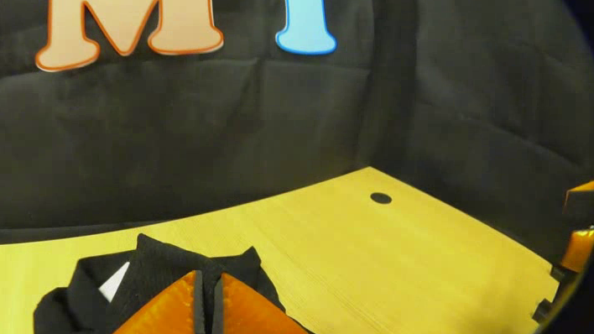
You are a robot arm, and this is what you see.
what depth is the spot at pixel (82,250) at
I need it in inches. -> In camera coordinates, the spot at pixel (82,250) has a depth of 11.1 inches.
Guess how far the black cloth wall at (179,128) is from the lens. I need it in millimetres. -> From where the picture was taken, the black cloth wall at (179,128) is about 423 millimetres away.
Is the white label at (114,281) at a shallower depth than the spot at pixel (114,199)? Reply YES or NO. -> YES.
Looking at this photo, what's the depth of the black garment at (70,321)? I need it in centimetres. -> The z-distance from the camera to the black garment at (70,321) is 15.7 centimetres.
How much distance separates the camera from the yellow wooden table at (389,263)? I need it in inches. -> The z-distance from the camera to the yellow wooden table at (389,263) is 14.4 inches.
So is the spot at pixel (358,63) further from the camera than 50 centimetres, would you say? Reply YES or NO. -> YES.
